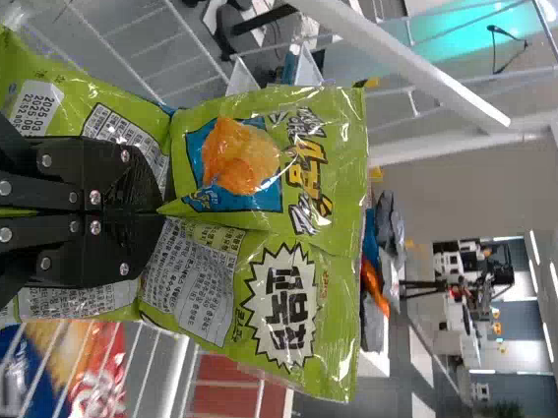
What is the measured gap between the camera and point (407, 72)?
0.292 metres

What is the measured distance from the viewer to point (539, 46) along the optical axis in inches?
66.71

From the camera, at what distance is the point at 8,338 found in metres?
0.276

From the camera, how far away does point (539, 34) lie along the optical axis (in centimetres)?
172.6

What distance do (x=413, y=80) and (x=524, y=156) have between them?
1.707m

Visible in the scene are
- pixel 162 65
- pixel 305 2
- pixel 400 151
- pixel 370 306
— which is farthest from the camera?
pixel 162 65

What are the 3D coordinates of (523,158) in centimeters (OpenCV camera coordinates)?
(109.4, -22.6, 168.9)

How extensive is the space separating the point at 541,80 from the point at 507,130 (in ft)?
5.364

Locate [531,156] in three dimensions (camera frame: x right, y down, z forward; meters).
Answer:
(1.123, -0.233, 1.672)

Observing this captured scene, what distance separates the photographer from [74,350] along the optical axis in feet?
0.966

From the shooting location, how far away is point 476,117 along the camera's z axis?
32.0cm

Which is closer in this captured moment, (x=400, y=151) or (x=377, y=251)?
(x=400, y=151)

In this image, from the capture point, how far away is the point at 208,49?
2117 mm

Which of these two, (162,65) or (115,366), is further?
(162,65)

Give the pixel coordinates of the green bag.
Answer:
[298, 262]

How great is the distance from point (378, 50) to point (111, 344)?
1.013 ft

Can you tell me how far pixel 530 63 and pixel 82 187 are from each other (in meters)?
2.061

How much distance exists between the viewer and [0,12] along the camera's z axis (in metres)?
0.287
